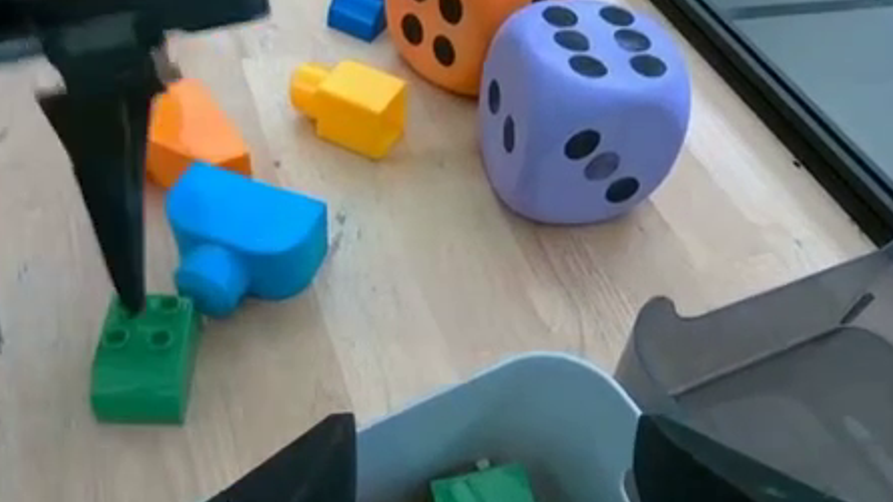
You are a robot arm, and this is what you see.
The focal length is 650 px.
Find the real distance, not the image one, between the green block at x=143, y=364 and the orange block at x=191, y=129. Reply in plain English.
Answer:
From the green block at x=143, y=364 to the orange block at x=191, y=129 it is 118 mm.
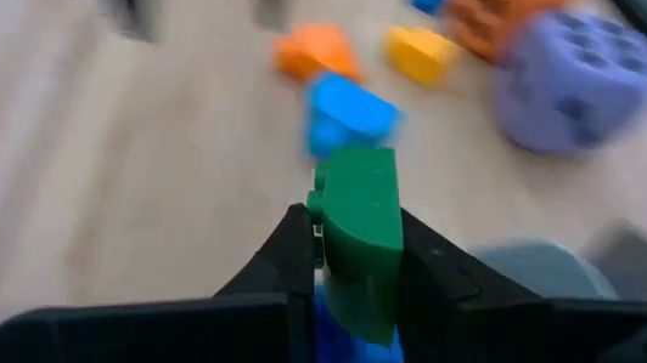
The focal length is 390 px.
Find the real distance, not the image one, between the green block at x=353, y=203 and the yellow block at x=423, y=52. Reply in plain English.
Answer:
From the green block at x=353, y=203 to the yellow block at x=423, y=52 it is 251 mm.
